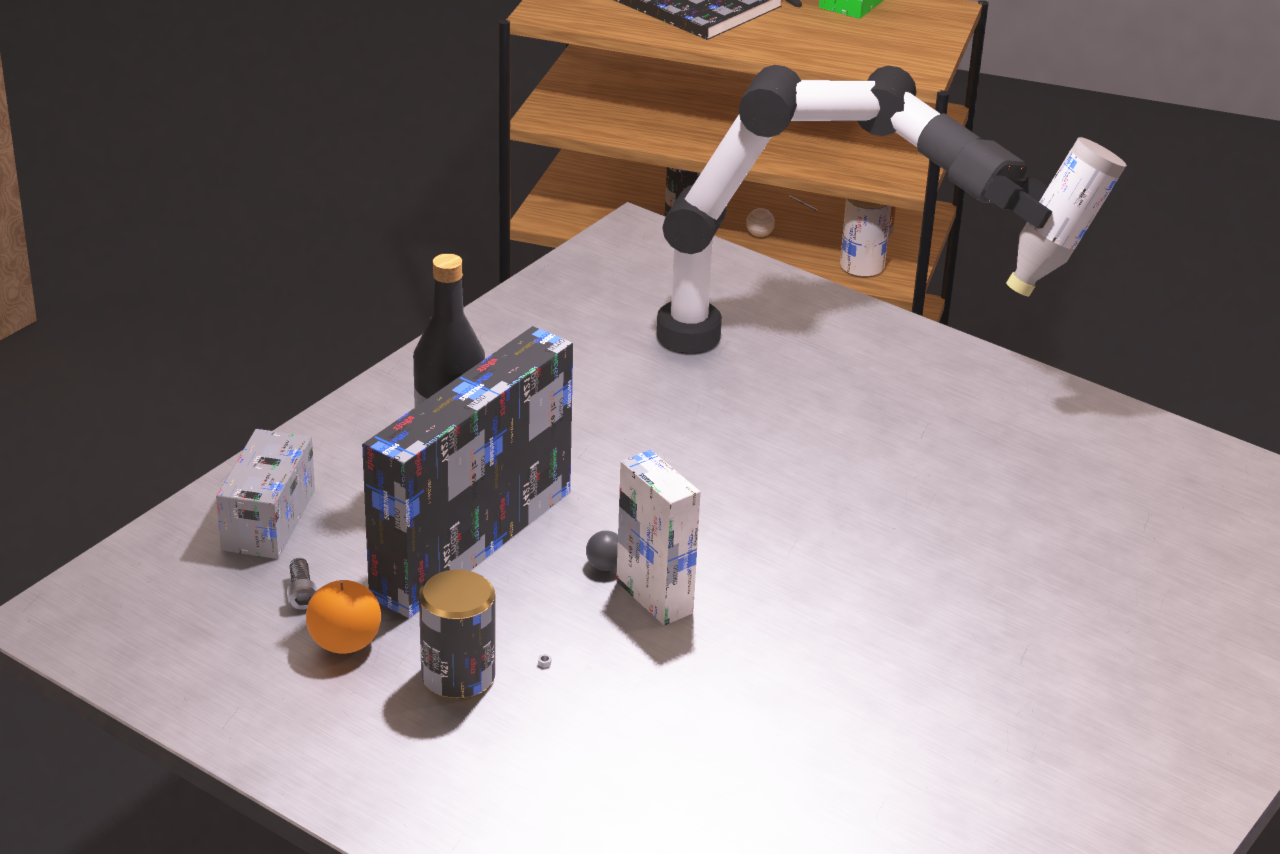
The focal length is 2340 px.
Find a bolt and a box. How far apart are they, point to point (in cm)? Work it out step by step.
Bolt: at (300, 584), depth: about 239.5 cm
Box: at (266, 493), depth: about 244.9 cm
Difference across the image: about 10.2 cm
Depth difference = 244.9 - 239.5 = 5.4 cm
Total distance = sqrt(difference across the image^2 + depth difference^2) = sqrt(10.2^2 + 5.4^2) = 11.5 cm
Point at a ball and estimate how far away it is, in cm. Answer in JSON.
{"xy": [603, 550], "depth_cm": 245.2}
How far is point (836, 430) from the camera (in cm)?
270.8
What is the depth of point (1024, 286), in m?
2.635
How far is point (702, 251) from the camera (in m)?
2.768
